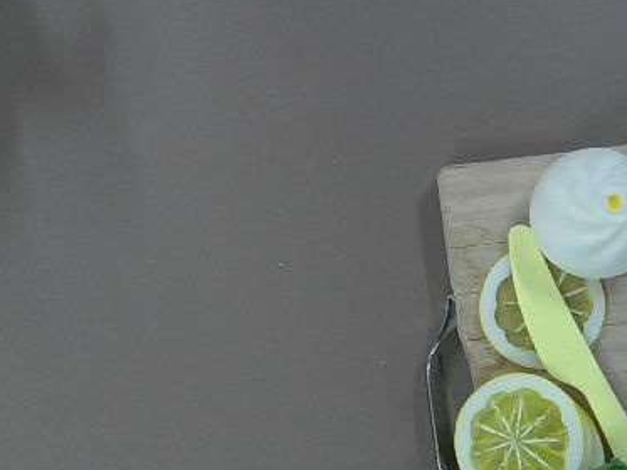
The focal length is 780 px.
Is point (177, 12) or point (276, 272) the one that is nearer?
point (276, 272)

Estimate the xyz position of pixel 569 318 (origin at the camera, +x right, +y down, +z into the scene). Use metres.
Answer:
(0.117, 0.038, 0.351)

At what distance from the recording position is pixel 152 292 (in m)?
0.394

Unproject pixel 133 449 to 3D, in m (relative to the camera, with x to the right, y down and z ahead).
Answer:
(-0.086, 0.103, 0.382)

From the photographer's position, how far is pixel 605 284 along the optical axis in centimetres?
36.2

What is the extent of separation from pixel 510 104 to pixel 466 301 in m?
0.105

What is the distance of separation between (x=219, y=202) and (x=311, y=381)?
101mm

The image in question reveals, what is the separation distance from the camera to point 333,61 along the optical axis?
1.327ft

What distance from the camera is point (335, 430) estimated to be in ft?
1.227

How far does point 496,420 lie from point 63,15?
30.0 cm

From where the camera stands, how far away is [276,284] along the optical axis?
1.274 ft

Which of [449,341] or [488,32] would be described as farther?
[488,32]

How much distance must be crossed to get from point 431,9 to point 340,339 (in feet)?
0.580

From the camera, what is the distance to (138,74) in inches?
16.26

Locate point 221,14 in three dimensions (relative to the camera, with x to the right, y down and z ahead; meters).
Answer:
(-0.048, -0.115, 0.414)

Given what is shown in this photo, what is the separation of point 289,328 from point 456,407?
89mm

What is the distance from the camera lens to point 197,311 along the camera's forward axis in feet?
1.279

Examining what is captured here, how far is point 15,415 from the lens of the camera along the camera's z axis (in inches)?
15.34

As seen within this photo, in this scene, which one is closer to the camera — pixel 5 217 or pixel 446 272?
pixel 446 272

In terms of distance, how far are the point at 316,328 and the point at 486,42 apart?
17.0cm

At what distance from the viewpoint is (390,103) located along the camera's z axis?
398mm
